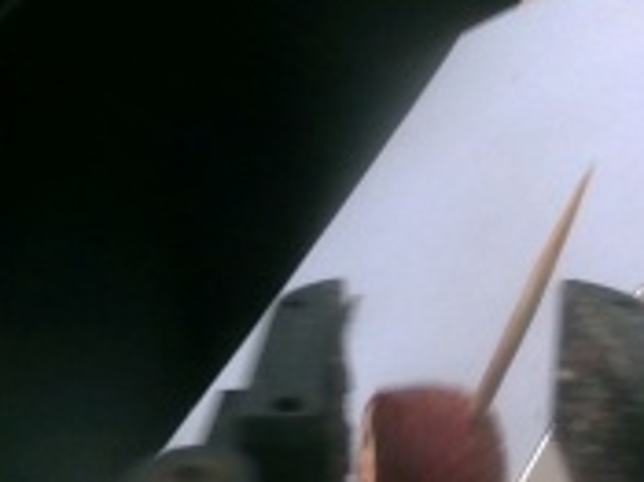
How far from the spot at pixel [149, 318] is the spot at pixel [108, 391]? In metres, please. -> around 0.110m
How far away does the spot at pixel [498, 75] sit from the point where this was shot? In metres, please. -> around 0.485m
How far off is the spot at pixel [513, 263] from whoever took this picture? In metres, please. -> around 0.322m
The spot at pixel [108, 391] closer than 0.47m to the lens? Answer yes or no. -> no
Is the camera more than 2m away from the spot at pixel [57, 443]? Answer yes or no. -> no
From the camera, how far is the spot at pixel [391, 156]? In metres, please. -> around 0.543m
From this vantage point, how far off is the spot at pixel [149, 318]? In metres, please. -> around 1.094m
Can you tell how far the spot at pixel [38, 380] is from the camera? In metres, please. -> around 1.049m
